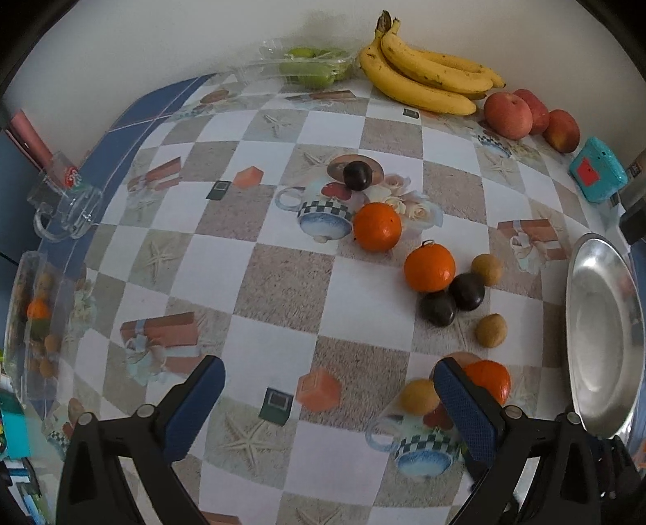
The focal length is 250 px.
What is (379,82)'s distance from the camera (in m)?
0.266

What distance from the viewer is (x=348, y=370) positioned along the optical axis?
16.0 centimetres

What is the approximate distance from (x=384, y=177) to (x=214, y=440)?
0.267 m

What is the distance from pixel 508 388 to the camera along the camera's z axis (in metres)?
0.116

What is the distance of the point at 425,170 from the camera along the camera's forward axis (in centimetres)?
22.5

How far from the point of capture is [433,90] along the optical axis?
24.7 cm

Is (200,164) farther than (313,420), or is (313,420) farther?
(200,164)

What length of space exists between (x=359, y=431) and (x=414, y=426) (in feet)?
0.130

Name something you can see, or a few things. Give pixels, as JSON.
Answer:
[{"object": "glass mug", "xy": [63, 200]}]

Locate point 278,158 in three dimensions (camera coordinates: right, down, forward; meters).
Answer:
(-0.045, -0.108, 0.242)

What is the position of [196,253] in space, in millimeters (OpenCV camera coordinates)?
(-113, -10, 205)

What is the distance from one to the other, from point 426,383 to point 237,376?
0.131 metres

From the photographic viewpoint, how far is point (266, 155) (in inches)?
9.65

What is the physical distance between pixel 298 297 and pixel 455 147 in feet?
0.780

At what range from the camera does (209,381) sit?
0.087 metres

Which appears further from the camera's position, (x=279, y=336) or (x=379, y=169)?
(x=379, y=169)

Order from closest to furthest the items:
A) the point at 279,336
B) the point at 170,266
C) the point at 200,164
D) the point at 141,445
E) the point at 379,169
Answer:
the point at 141,445 < the point at 279,336 < the point at 170,266 < the point at 379,169 < the point at 200,164

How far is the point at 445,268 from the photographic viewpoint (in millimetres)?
155
